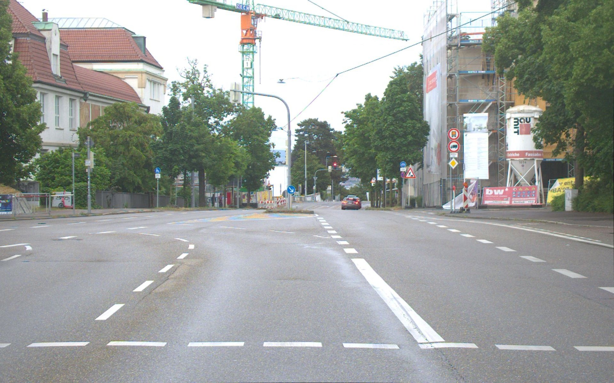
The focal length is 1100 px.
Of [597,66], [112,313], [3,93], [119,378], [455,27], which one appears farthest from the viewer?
[455,27]

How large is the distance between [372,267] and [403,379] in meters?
10.3

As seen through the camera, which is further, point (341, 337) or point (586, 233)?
point (586, 233)

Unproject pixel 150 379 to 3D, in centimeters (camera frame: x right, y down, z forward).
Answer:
(-115, 142, 813)

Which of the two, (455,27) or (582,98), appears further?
(455,27)

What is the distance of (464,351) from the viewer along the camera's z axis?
32.0ft

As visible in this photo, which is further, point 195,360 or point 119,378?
point 195,360

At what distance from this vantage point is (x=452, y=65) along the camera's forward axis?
76658 millimetres

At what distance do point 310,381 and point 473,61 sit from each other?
234 feet

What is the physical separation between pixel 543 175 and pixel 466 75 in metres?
10.6

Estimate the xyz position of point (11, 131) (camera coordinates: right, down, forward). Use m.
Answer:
(-16.19, -3.06, 60.55)

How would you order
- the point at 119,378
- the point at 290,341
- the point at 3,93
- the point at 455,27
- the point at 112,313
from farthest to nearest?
the point at 455,27, the point at 3,93, the point at 112,313, the point at 290,341, the point at 119,378

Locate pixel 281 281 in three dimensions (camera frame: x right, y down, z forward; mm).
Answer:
(-337, 1366, 16104)

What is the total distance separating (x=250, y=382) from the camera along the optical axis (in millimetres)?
8062

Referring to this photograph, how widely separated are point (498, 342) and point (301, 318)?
7.97 ft

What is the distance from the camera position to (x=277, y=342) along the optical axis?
33.0ft

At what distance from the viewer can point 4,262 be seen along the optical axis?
20183mm

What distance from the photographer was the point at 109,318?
462 inches

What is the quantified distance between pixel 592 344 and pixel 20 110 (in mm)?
53290

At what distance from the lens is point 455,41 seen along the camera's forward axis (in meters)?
75.5

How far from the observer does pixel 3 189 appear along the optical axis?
53686mm

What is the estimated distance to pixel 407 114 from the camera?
76.2 m

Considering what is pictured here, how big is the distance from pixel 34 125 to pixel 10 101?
191cm
